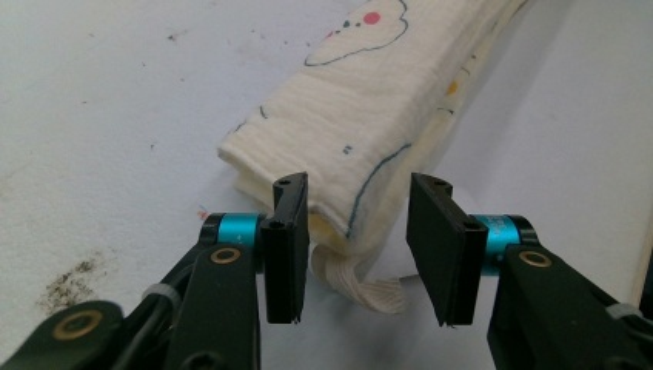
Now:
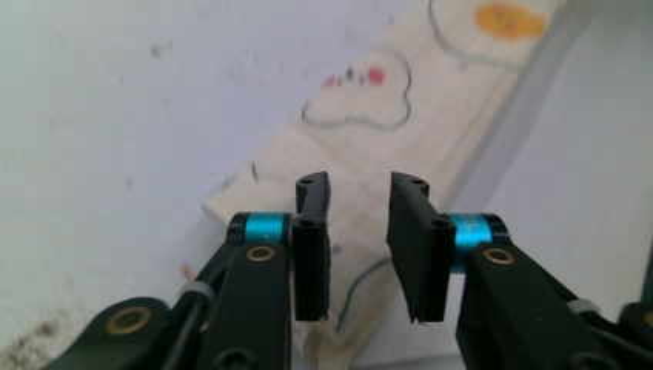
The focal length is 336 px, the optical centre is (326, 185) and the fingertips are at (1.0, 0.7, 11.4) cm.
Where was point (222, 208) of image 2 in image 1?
[237, 148]
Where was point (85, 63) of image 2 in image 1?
[112, 53]
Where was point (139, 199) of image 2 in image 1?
[161, 157]
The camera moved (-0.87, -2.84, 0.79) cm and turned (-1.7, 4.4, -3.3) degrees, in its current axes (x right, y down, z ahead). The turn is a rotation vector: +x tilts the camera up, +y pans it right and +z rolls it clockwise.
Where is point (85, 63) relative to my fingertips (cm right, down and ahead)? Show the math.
Match in image 1: (112, 53)
Lens distortion: small
With the camera's turn undone = (112, 53) rotated by (1.7, -4.4, 3.3) degrees = (80, 20)
Disparity in y = 20 - 63 = -43 px
Pixels from centre = 20 - 185 = -165 px
Depth = (focal length * move down - pixels from centre * move ahead) / disparity = (336 * (-2.84) - (-165) * 0.79) / (-43) = (-954.24 - (-130.35)) / (-43) = -823.89 / (-43) = 19.2 cm
Right of the camera ~ -14.0 cm
Down from the camera ~ -7.0 cm
From the fingertips = (right, down, depth) - fingertips = (-14.0, -7.0, 19.2) - (1.0, 0.7, 11.4) = (-15.0, -7.7, 7.8) cm
Is that point where the fingertips would close? no
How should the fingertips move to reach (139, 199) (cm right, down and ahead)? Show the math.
Match in image 1: (161, 157)
Lens distortion: small
With the camera's turn undone = (161, 157) rotated by (1.7, -4.4, 3.3) degrees = (129, 135)
Disparity in y = 135 - 199 = -64 px
Pixels from centre = 135 - 185 = -50 px
Depth = (focal length * move down - pixels from centre * move ahead) / disparity = (336 * (-2.84) - (-50) * 0.79) / (-64) = (-954.24 - (-39.5)) / (-64) = -914.74 / (-64) = 14.3 cm
Right of the camera = (x - centre x) * depth / focal length = (139 - 326) * 14.3 / 336 = -8.0 cm
Down from the camera = (y - centre y) * depth / focal length = (199 - 185) * 14.3 / 336 = 0.6 cm
From the fingertips = (right, down, depth) - fingertips = (-8.0, 0.6, 14.3) - (1.0, 0.7, 11.4) = (-9.0, -0.1, 2.9) cm
Is that point where the fingertips would close? no
